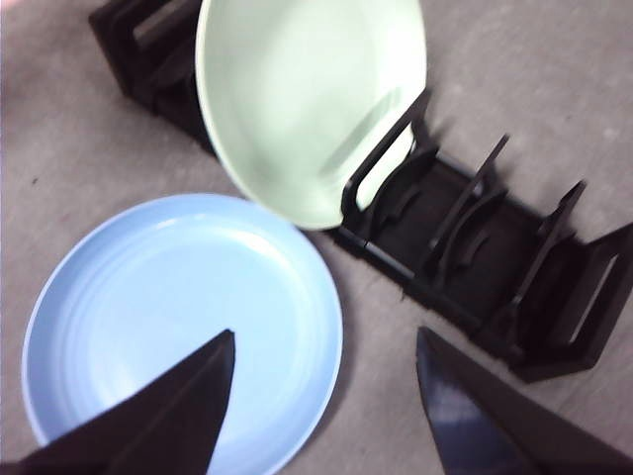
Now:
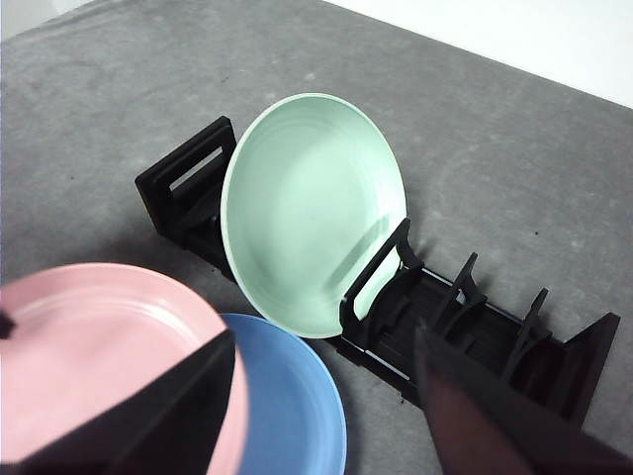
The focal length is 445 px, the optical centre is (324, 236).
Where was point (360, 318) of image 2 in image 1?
[363, 207]
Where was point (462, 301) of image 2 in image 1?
[478, 192]
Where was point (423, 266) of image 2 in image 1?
[438, 150]
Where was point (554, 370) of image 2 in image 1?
[574, 272]
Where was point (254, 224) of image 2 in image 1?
[240, 84]
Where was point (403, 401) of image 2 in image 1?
[404, 297]
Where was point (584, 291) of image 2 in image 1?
[612, 187]
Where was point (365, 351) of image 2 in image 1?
[367, 244]
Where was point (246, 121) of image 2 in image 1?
out of view
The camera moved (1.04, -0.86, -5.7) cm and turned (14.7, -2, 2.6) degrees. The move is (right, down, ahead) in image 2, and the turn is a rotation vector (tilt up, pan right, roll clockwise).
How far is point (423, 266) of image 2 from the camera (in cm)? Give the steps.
Same point in image 1: (438, 150)
Lens distortion: small
Corrected for the turn = (438, 150) rotated by (-14.7, 2, -2.6) degrees = (451, 260)
Disparity in x = 451 - 423 = 28 px
Pixels from centre = 451 - 324 = 127 px
Depth = (focal length * move right - pixels from centre * move ahead) / disparity = (445 * 1.04 - 127 * (-5.7)) / 28 = (462.8 - (-723.9)) / 28 = 1186.7 / 28 = 42.4 cm
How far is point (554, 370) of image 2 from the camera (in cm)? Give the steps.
Same point in image 1: (574, 272)
Lens distortion: small
Corrected for the turn = (574, 272) rotated by (-14.7, 2, -2.6) degrees = (613, 381)
Disparity in x = 613 - 554 = 59 px
Pixels from centre = 613 - 324 = 289 px
Depth = (focal length * move right - pixels from centre * move ahead) / disparity = (445 * 1.04 - 289 * (-5.7)) / 59 = (462.8 - (-1647.3)) / 59 = 2110.1 / 59 = 35.8 cm
